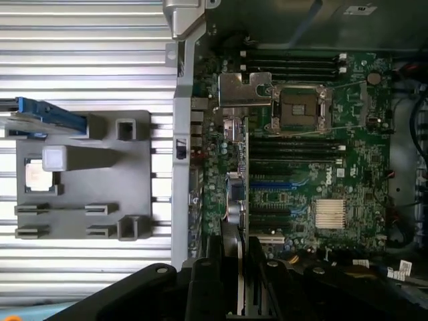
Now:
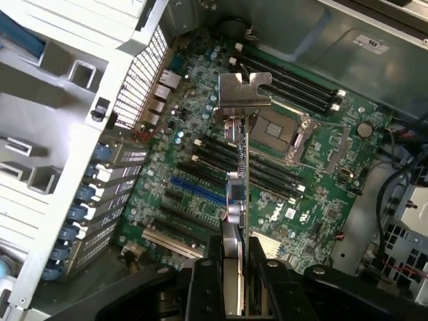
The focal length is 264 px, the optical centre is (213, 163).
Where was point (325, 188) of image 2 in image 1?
[361, 140]
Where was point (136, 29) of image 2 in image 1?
[178, 76]
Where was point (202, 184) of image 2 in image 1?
[258, 179]
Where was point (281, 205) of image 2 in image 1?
[330, 169]
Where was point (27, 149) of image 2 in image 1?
[103, 209]
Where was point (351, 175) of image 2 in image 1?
[378, 120]
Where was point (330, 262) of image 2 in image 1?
[389, 200]
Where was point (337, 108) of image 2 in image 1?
[344, 69]
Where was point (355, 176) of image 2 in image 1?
[382, 119]
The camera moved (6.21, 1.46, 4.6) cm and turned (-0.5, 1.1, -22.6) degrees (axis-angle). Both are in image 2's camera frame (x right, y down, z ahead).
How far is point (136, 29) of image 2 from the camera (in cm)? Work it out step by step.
Same point in image 1: (178, 76)
Lens distortion: small
With the camera's turn undone = (178, 76) rotated by (0.5, -1.1, 22.6) degrees = (210, 66)
Parallax in x = 210 - 136 = 74 px
Pixels from centre = 210 - 213 = -3 px
Depth = (focal length * move right - pixels from centre * move ahead) / parallax = (264 * 6.21 - (-3) * 4.6) / 74 = (1639.44 - (-13.8)) / 74 = 1653.24 / 74 = 22.3 cm
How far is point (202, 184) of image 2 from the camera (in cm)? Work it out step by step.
Same point in image 1: (258, 179)
Lens distortion: small
With the camera's turn undone = (258, 179) rotated by (0.5, -1.1, 22.6) degrees = (244, 192)
Parallax in x = 244 - 202 = 42 px
Pixels from centre = 244 - 213 = 31 px
Depth = (focal length * move right - pixels from centre * move ahead) / parallax = (264 * 6.21 - 31 * 4.6) / 42 = (1639.44 - 142.6) / 42 = 1496.84 / 42 = 35.6 cm
